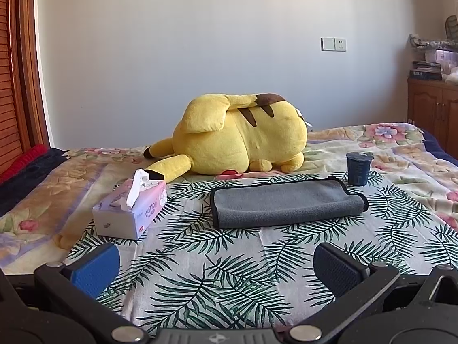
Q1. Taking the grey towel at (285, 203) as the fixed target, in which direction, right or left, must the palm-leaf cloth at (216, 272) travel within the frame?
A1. right

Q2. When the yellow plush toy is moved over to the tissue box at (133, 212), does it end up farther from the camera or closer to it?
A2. closer

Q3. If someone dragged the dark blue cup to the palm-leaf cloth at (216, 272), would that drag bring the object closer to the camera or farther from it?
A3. closer

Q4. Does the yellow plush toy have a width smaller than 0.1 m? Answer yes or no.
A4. no

